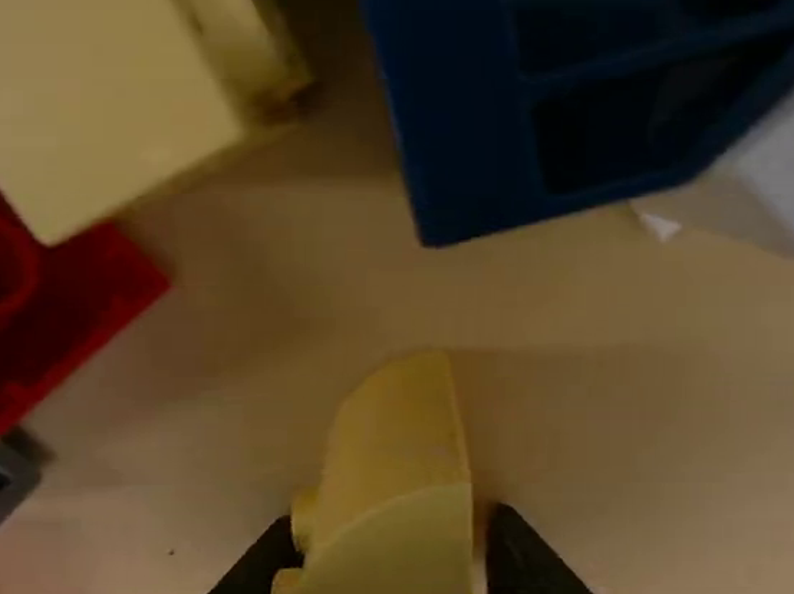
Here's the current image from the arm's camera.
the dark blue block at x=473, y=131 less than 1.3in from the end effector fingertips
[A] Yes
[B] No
[B] No
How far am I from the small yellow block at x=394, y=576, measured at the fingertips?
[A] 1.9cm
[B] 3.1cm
[B] 3.1cm
